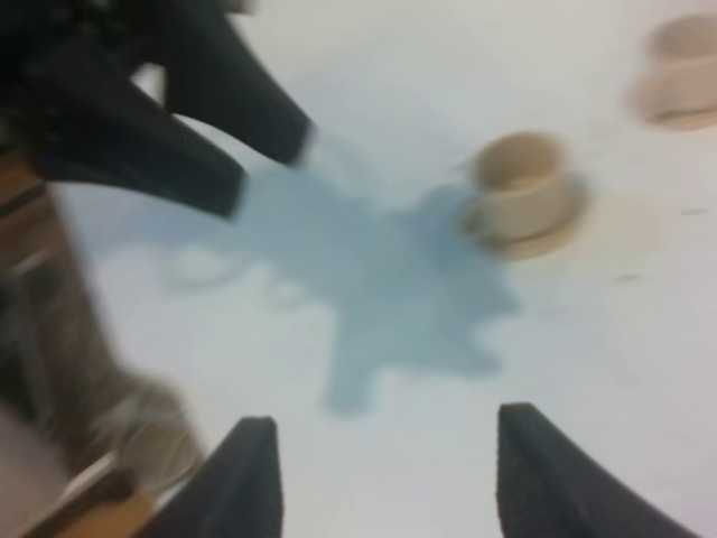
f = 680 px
From the lens, the surface at (594, 237) is about 392 mm away.
A straight line from the surface at (539, 24) to the surface at (639, 343) would be 304 mm long.
From the viewpoint of this photo, the surface at (539, 24) is 542 mm away.
